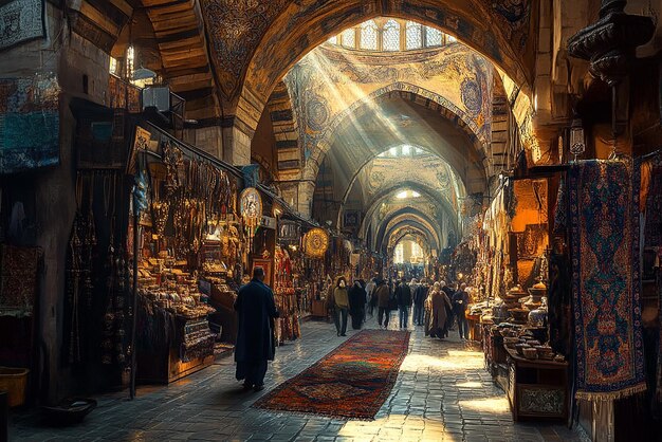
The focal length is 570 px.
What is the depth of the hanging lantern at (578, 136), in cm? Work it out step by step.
Edge pixels: (576, 118), (576, 159)
True span ≈ 37.9 cm
Apparent span = 159 − 118 = 41 px
Depth = focal length × true span / apparent span = 570 × 37.9 / 41 = 526.9 cm
